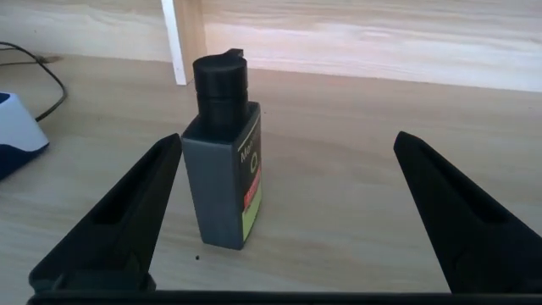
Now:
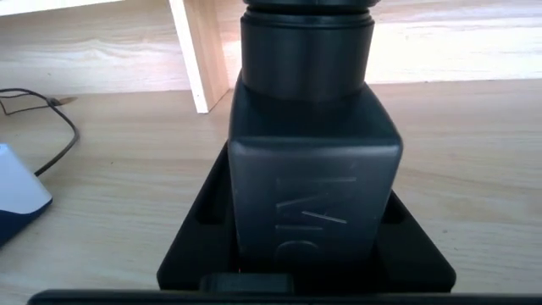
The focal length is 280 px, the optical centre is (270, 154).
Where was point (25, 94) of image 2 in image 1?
[12, 48]
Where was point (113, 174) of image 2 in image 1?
[99, 129]
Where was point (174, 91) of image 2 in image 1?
[157, 61]
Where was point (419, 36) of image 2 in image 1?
[370, 39]
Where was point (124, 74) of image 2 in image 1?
[110, 41]
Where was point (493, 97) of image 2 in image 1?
[420, 97]
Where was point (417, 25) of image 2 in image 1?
[369, 29]
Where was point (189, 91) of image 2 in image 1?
[170, 63]
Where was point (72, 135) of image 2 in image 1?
[61, 91]
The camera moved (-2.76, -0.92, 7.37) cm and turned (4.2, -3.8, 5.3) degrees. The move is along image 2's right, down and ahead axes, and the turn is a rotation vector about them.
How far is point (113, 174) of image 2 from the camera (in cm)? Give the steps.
Match in image 1: (99, 129)
Lens distortion: small
Corrected for the turn = (99, 129) rotated by (-4.2, 3.8, -5.3) degrees = (123, 165)
Parallax in x = 123 − 113 = 10 px
Pixels from centre = 123 − 270 = -147 px
Depth = (focal length × move right − pixels from centre × move ahead) ÷ parallax = (280 × (-2.76) − (-147) × 7.37) ÷ 10 = (-772.8 − (-1083.39)) ÷ 10 = 310.59 ÷ 10 = 31.1 cm
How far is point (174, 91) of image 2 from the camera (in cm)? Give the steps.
Match in image 1: (157, 61)
Lens distortion: small
Corrected for the turn = (157, 61) rotated by (-4.2, 3.8, -5.3) degrees = (173, 95)
Parallax in y = 95 − 91 = 4 px, too small to triangulate
Estimated depth ≈ 52.0 cm
